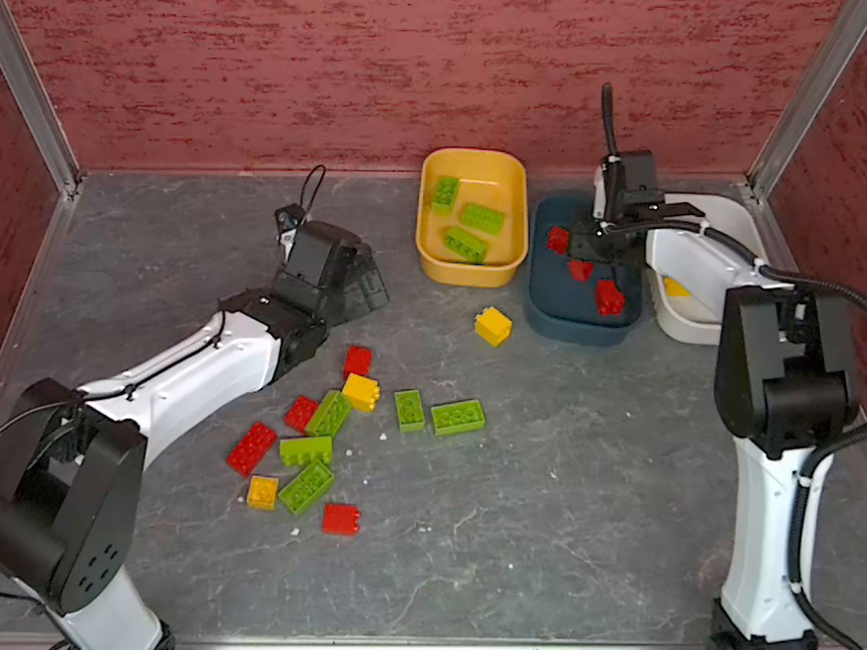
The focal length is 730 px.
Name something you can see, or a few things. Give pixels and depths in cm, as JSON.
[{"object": "small green lego brick", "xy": [410, 408], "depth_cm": 94.7}, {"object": "small orange lego brick", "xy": [262, 493], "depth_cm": 88.3}]
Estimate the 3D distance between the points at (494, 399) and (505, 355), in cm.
7.8
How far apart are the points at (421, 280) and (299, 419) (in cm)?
28.9
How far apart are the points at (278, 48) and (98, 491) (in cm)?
76.4
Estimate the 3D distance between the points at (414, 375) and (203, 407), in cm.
47.1
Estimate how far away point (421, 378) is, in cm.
99.9
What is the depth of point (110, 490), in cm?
45.4
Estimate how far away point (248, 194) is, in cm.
121.9
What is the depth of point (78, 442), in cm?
50.4
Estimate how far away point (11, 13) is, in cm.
103.8
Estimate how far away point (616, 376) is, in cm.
100.7
